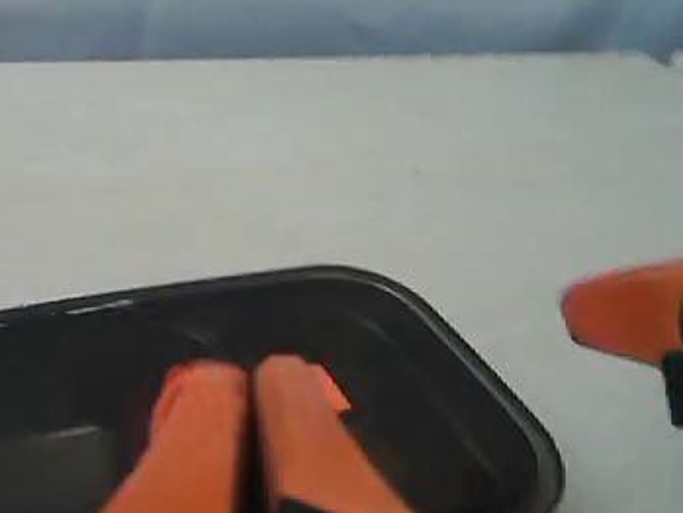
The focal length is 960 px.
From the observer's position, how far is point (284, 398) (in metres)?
0.105

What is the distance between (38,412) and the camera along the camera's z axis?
1.248 ft

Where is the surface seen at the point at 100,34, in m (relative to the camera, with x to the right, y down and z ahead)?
(-0.186, -0.171, 0.721)

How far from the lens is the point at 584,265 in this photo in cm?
64.2

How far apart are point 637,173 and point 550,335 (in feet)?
0.839

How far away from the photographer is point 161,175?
593 mm

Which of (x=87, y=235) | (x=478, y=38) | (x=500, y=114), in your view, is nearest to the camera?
(x=87, y=235)

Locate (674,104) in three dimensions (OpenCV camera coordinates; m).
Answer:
(0.302, -0.141, 0.916)

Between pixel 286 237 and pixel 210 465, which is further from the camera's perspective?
pixel 286 237

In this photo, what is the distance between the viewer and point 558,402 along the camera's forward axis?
52.7 centimetres

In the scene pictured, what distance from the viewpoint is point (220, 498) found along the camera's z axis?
3.37 inches

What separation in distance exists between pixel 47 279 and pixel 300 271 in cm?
14.3

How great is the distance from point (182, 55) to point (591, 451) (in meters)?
0.448

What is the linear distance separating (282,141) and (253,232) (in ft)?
0.375

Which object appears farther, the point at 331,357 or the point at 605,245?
the point at 605,245

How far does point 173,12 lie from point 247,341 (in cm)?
42.4

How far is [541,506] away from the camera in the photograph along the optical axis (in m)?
0.360

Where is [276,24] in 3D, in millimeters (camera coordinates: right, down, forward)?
(-54, -195, 797)

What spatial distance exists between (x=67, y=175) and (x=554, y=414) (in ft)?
0.999

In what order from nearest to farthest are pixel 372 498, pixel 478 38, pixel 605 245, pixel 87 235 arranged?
pixel 372 498
pixel 87 235
pixel 605 245
pixel 478 38

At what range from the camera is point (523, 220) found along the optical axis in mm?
668

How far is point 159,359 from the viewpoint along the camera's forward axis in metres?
0.398
